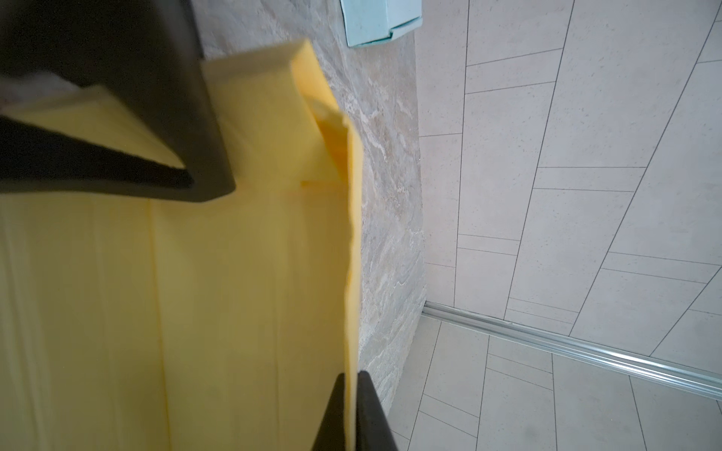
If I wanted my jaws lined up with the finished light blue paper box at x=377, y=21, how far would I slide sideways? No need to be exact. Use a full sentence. In the left-right direction, the finished light blue paper box is displaced from the claw by 3 cm to the right.
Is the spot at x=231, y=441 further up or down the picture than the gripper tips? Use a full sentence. In the picture, the spot at x=231, y=441 appears further down.
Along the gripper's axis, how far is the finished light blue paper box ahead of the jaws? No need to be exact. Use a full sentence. In the pointing direction, the distance still to close between the jaws and the finished light blue paper box is 21 cm.
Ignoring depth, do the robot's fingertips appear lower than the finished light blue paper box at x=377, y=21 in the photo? Yes.
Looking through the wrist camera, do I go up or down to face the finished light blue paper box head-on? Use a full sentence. Aiming the end effector at the finished light blue paper box requires, in the camera image, a move up.
